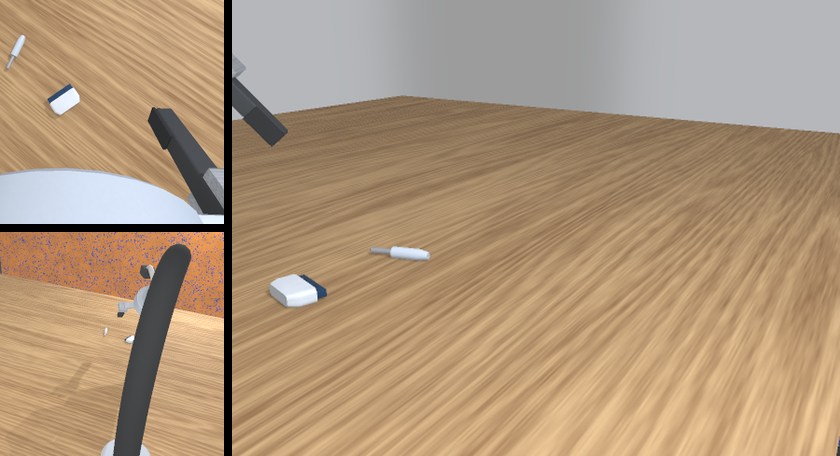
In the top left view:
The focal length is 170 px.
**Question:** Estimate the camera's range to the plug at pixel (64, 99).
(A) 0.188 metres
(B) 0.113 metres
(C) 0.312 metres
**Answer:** A

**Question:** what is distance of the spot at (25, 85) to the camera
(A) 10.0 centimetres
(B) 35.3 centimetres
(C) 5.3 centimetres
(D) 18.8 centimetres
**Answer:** D

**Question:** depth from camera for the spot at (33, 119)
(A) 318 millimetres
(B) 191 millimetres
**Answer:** B

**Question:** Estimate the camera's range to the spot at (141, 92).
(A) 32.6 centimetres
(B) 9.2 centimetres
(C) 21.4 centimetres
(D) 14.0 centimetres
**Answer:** C

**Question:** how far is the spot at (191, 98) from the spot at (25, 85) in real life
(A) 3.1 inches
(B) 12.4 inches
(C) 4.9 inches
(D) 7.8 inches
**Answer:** D

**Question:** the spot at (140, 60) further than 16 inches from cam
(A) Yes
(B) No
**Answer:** B

